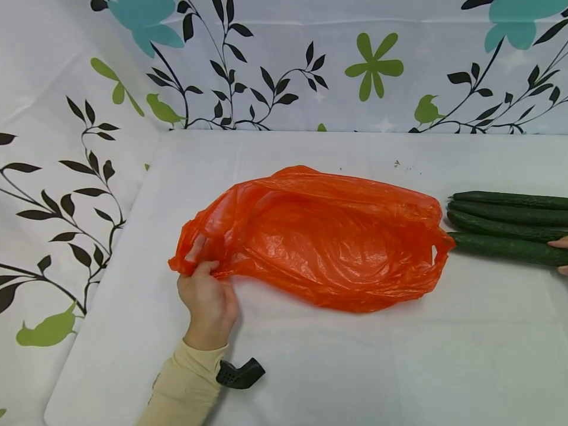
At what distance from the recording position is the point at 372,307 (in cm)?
41.3

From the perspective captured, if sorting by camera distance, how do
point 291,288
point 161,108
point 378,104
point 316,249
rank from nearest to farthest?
1. point 291,288
2. point 316,249
3. point 378,104
4. point 161,108

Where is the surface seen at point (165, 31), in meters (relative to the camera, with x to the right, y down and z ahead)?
(-0.187, -0.323, 0.488)

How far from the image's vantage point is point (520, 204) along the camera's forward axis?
1.520ft

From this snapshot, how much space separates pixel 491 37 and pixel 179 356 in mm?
665

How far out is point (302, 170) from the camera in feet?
1.643

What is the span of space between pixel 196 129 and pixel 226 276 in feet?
1.396

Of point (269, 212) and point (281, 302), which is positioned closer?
point (281, 302)

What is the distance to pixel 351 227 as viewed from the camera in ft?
1.678

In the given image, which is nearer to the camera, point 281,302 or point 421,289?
point 421,289

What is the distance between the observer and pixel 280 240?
515mm

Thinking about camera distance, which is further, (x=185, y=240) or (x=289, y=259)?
(x=289, y=259)

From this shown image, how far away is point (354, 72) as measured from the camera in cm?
49.7

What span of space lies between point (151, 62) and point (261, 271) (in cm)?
44.6

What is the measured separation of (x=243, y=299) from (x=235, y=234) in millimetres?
116

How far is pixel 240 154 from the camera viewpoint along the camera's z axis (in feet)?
2.111

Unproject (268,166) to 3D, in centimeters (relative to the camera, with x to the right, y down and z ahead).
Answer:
(-3.2, -11.0, 61.6)

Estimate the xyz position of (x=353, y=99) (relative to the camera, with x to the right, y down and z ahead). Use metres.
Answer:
(0.138, -0.250, 0.551)

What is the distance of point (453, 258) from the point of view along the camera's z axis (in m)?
0.435

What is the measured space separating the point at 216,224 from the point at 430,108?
486mm

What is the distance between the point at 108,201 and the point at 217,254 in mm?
247

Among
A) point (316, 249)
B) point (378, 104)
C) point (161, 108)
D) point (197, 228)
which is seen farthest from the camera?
point (161, 108)

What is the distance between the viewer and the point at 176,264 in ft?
1.283
